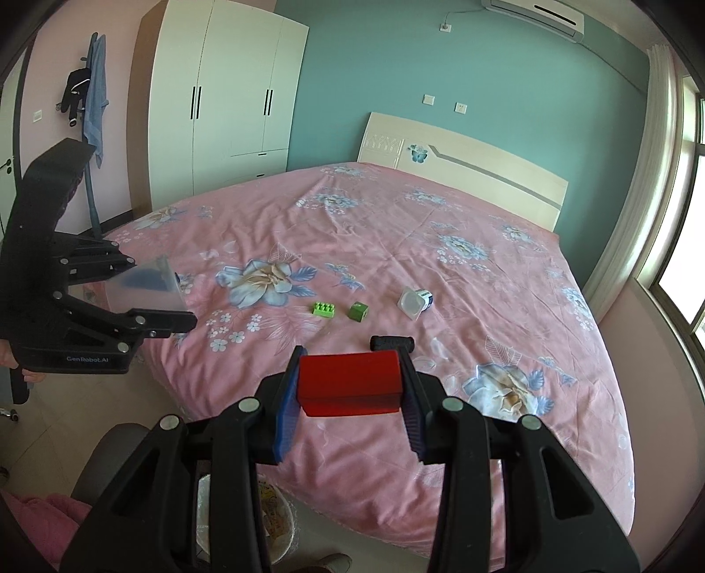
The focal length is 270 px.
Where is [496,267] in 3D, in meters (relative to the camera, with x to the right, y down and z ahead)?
(0.568, -0.084, 0.939)

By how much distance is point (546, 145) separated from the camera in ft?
4.868

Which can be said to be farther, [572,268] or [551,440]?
[572,268]

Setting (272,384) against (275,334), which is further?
(275,334)

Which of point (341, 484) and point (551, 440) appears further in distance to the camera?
point (341, 484)

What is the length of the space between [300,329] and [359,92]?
2.402m

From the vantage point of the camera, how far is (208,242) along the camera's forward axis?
2.360 ft

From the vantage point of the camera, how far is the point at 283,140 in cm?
248.8

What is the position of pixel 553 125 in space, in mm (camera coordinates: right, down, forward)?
(1602, -1285, 1373)

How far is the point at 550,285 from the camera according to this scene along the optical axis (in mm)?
921

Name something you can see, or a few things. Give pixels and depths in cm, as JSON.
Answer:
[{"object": "headboard", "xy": [467, 172], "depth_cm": 187.2}, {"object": "red block", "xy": [348, 384], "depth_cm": 9.5}, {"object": "white wardrobe", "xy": [225, 102], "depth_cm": 163.6}]

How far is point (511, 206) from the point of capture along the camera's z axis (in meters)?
1.812

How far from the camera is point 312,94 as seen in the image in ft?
7.189

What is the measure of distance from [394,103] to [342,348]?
227.4 cm

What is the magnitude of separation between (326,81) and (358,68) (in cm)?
35.1

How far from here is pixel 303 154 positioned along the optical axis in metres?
2.593

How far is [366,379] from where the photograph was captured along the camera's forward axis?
0.096 meters

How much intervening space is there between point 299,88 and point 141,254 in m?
2.539
